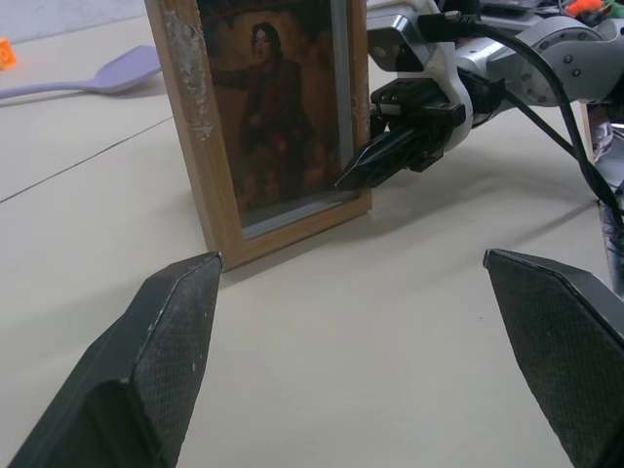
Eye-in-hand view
### Is the spot at x=211, y=159 nearer to the camera than the spot at x=421, y=213, or the other way round?
the spot at x=211, y=159

### How far from the spot at x=277, y=90 is the spot at x=421, y=213?
5.3in

### Roughly how far is the spot at x=344, y=93 from the spot at x=187, y=134 in the actual scene?
3.8in

### what depth is the spot at x=187, y=134 at
7.5in

### please estimate depth for the spot at x=287, y=100
8.6in

